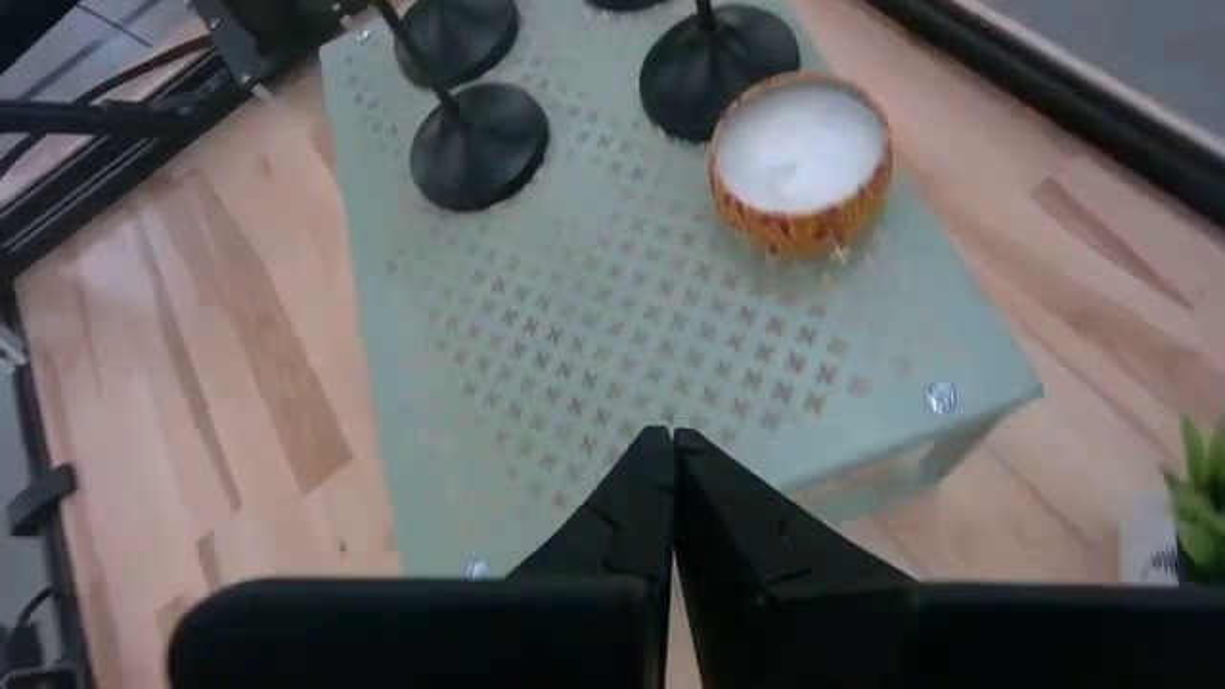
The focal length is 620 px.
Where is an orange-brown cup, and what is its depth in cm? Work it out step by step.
Location: (797, 236)
Opposite edges: (709, 164), (890, 164)
Apparent size = 890 - 709 = 181 px
Physical size ≈ 5.9 cm
Depth = focal length × physical size / apparent size = 620 × 5.9 / 181 = 20.2 cm
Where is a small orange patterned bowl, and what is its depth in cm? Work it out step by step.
Location: (801, 144)
Opposite edges: (709, 164), (890, 164)
Apparent size = 890 - 709 = 181 px
Physical size ≈ 5.9 cm
Depth = focal length × physical size / apparent size = 620 × 5.9 / 181 = 20.2 cm
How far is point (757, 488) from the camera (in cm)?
7.9
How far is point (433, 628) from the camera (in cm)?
3.5
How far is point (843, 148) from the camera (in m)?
0.21
